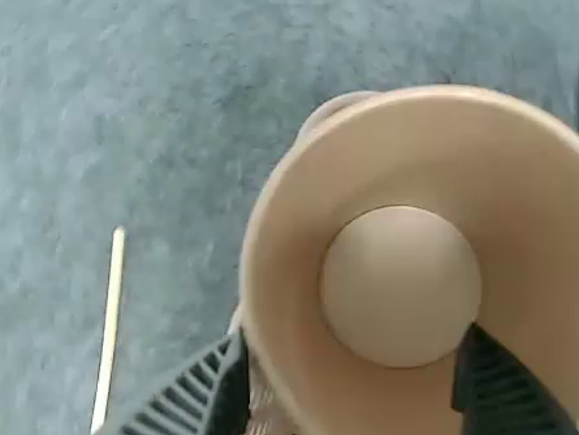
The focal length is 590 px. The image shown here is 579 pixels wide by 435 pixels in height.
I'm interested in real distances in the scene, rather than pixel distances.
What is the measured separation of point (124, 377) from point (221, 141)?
0.116m

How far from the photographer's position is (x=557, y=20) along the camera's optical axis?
0.856ft

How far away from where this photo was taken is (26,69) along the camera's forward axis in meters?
0.287

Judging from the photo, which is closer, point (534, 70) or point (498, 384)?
point (498, 384)

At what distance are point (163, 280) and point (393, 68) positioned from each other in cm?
14.1

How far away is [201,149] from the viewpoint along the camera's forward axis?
0.272 m

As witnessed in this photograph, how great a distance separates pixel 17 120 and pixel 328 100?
14.8 cm

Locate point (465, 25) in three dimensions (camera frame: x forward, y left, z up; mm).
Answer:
(265, -78, 85)

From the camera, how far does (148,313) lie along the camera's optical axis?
27.0 cm

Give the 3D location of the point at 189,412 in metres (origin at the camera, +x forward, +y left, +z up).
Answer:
(0.097, 0.017, -0.032)

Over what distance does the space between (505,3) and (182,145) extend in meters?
0.157

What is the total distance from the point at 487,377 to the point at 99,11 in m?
0.254

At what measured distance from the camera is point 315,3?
274 millimetres

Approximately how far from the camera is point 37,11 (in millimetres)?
289

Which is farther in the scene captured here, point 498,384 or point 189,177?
point 189,177

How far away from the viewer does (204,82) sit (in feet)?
0.904

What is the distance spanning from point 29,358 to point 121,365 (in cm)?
4.5

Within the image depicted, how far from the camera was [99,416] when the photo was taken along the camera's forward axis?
26.7cm

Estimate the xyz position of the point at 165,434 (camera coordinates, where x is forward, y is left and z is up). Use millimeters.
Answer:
(92, 19, -34)

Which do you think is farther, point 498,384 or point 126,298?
point 126,298

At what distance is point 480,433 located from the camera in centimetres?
8.9
